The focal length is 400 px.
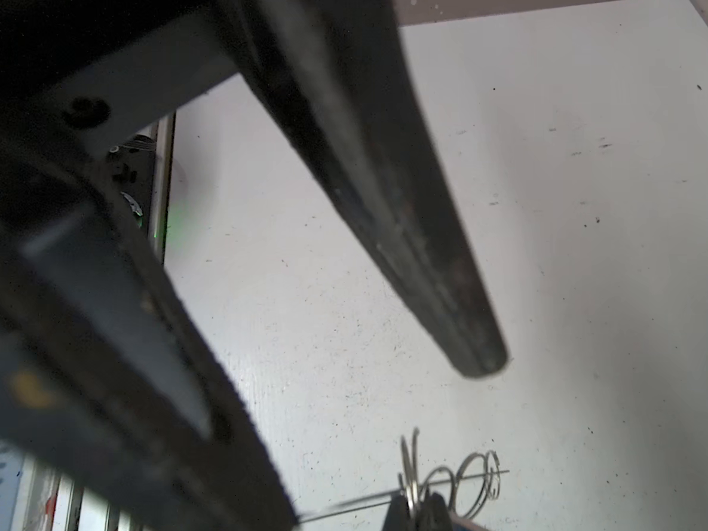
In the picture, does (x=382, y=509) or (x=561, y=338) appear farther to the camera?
(x=561, y=338)

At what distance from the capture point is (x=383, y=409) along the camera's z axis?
1.125 feet

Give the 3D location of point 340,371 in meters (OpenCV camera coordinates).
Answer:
(-0.009, 0.089, 0.363)

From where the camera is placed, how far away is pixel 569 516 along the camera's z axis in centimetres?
28.5

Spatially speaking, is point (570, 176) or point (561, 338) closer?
point (561, 338)

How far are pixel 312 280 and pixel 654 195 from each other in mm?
374

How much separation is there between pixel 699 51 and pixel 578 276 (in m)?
0.38

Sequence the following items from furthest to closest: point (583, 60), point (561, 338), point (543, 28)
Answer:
point (543, 28) > point (583, 60) > point (561, 338)

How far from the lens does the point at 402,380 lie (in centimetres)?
35.0

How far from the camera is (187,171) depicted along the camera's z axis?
0.48m

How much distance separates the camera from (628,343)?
33.3 centimetres

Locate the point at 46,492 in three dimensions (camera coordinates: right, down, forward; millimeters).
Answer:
(-239, 170, 356)

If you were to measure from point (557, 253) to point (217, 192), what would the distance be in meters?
0.36

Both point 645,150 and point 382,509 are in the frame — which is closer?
point 382,509

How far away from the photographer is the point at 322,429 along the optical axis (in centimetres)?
34.4

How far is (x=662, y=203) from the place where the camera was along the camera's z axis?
389mm

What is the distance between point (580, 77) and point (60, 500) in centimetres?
66.2

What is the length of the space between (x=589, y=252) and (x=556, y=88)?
21.8 cm

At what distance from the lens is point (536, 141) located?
44.5cm

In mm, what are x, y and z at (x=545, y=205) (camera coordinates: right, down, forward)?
(206, -60, 407)

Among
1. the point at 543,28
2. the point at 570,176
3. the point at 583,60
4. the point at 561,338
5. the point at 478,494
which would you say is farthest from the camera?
the point at 543,28

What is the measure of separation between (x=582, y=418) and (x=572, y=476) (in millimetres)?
45

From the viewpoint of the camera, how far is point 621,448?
0.978 ft
